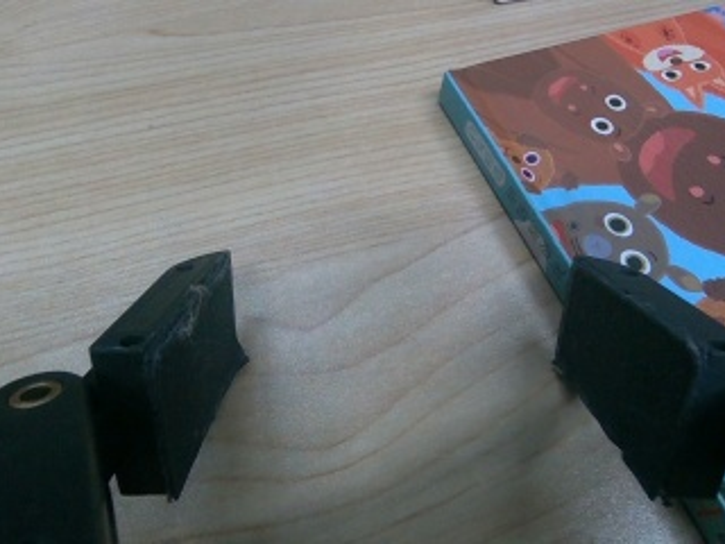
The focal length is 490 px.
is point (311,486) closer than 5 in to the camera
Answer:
yes
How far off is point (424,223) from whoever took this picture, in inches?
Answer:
4.7 in
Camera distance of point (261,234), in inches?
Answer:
4.6 in
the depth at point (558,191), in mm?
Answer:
114 mm
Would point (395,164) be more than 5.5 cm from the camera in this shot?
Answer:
yes
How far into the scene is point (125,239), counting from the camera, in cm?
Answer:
11.7 cm
